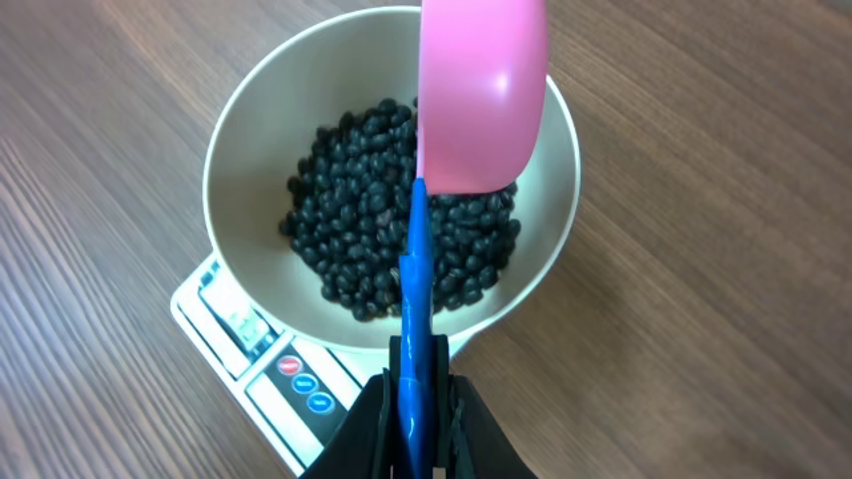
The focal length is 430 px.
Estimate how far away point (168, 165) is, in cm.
32.0
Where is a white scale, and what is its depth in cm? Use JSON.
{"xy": [294, 381], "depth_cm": 24.9}
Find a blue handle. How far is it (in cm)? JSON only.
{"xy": [416, 264], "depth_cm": 9.4}
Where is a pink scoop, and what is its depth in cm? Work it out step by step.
Location: (483, 35)
Edges: (420, 97), (543, 97)
Apparent size = 543 − 420 = 123 px
Physical size ≈ 3.2 cm
Depth = focal length × physical size ÷ apparent size = 430 × 3.2 ÷ 123 = 11.2 cm
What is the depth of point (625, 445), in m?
0.242
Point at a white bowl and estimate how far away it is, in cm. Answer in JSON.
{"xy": [344, 65], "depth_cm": 23.5}
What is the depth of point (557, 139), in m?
0.197
